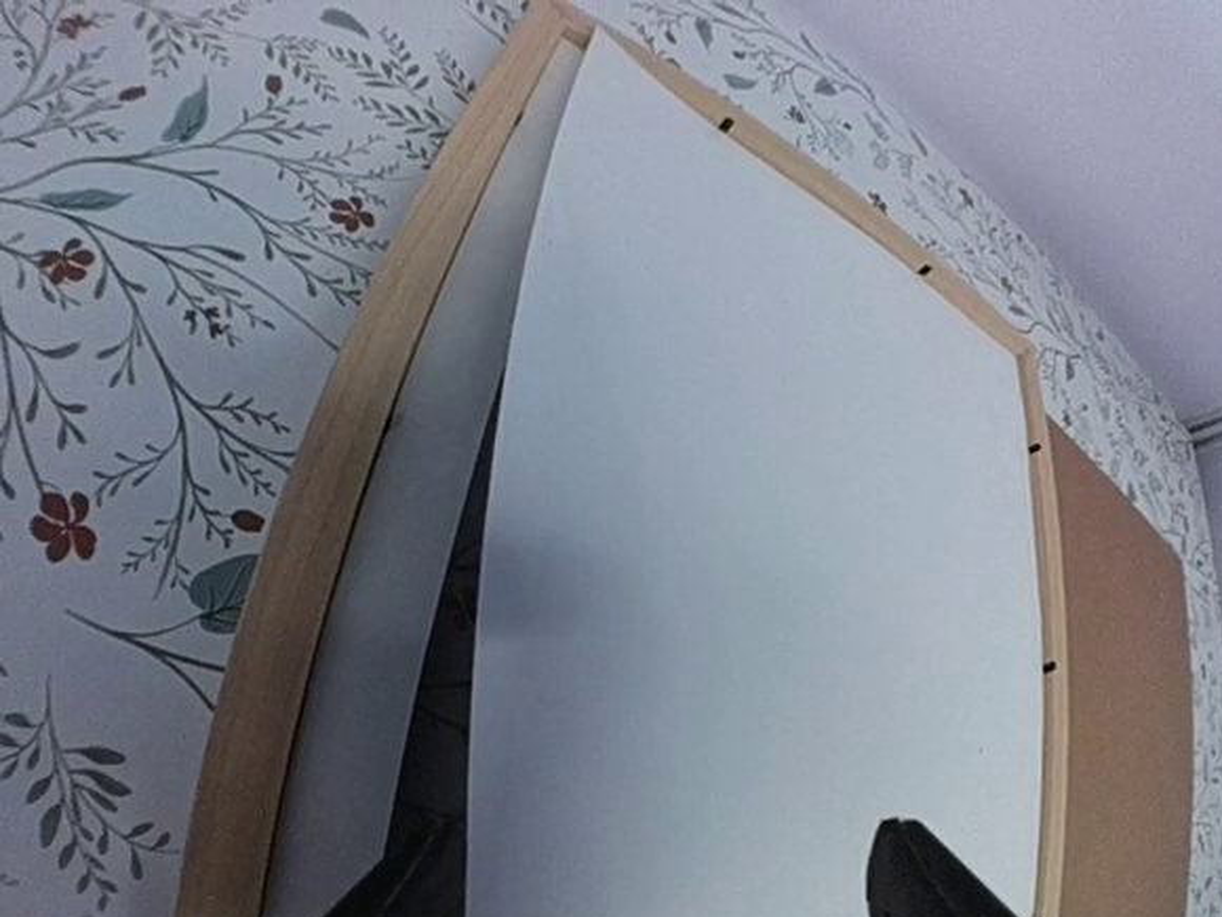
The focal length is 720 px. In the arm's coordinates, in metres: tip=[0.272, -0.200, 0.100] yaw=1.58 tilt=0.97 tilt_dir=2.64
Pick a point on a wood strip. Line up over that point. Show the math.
Wood strip: pixel (249, 743)
Spot straight below the gripper: (479, 814)
Gap right in the image ≈ -0.055 m
Gap up in the image ≈ 0.013 m
Image right, in the arm's axes = (cos(yaw), sin(yaw)) = (cos(1.58), sin(1.58)) = (-0.009, 1.000)
Image up, in the arm's axes = (-sin(yaw), cos(yaw)) = (-1.000, -0.009)
Move = gap right · image right + gap up · image up = -0.055 · (-0.009, 1.000) + 0.013 · (-1.000, -0.009) = (-0.013, -0.055) m
New position = tip + move = (0.272, -0.200) + (-0.013, -0.055) = (0.259, -0.255) m
Distance to move = √((-0.013)² + (-0.055)²) = 0.057 m
Already lined up (within 0.02 m)? 0.057 ≥ 0.02, so no
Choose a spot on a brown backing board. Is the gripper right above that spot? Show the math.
Brown backing board: pixel (1130, 726)
Spot straight below the gripper: (479, 814)
Gap right in the image ≈ 0.437 m
Gap up in the image ≈ 0.010 m
Image right, in the arm's axes = (cos(yaw), sin(yaw)) = (cos(1.58), sin(1.58)) = (-0.009, 1.000)
Image up, in the arm's axes = (-sin(yaw), cos(yaw)) = (-1.000, -0.009)
Move = gap right · image right + gap up · image up = 0.437 · (-0.009, 1.000) + 0.010 · (-1.000, -0.009) = (-0.014, 0.437) m
New position = tip + move = (0.272, -0.200) + (-0.014, 0.437) = (0.258, 0.237) m
Distance to move = √((-0.014)² + 0.437²) = 0.437 m
Lined up (within 0.02 m)? 0.437 ≥ 0.02, so no
